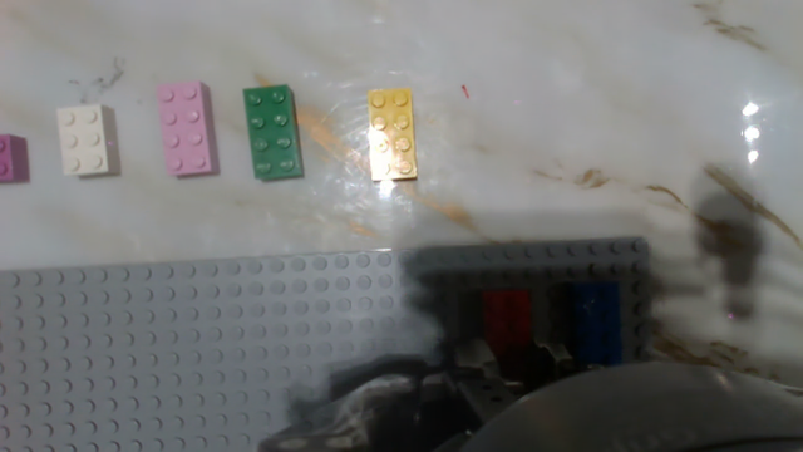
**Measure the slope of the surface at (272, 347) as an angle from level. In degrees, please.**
Approx. 1°

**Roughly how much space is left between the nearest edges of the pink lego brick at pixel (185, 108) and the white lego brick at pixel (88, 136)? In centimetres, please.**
Approx. 2cm

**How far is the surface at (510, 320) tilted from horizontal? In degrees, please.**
Approx. 2°

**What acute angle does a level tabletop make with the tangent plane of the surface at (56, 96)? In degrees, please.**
Approx. 0°

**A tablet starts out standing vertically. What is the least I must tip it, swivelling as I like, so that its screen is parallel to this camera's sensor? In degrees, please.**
Approx. 89°

